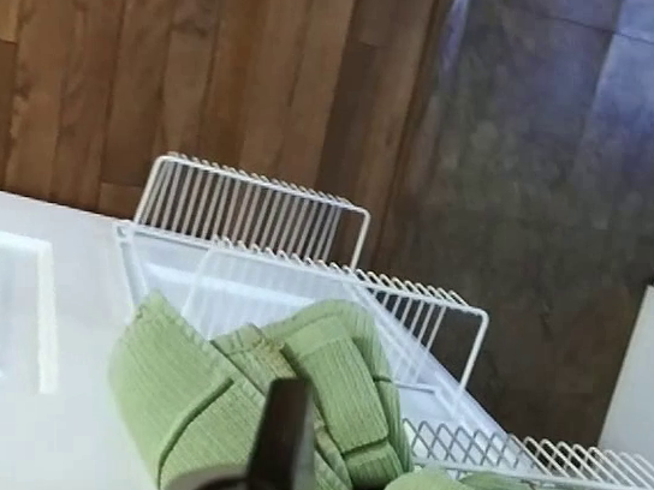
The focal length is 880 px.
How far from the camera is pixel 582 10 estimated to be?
4.229ft

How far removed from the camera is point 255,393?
1.332ft

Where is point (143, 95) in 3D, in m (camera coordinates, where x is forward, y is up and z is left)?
(1.188, 0.194, 0.237)

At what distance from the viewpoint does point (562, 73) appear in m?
1.31

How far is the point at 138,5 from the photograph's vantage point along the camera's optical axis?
115.4 centimetres

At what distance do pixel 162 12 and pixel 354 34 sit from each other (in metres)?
0.26

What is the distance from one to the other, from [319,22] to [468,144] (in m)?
0.29

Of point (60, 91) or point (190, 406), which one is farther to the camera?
point (60, 91)

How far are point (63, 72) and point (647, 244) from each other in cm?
92.5

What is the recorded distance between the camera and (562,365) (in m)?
1.46

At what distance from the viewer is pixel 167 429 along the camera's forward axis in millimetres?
416

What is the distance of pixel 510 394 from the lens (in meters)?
1.45

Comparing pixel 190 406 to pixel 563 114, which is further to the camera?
pixel 563 114

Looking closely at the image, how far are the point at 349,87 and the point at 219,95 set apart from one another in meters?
0.18

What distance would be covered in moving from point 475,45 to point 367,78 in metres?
0.17

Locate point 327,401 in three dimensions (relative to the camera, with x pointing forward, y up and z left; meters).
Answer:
(0.416, -0.075, -0.001)

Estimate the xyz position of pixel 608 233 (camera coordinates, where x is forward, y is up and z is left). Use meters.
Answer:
(1.406, 0.019, -0.457)

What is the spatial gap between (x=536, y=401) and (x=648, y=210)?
367 mm

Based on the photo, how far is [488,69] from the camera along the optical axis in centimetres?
129.1

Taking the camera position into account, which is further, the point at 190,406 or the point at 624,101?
the point at 624,101

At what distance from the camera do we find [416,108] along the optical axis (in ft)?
4.22
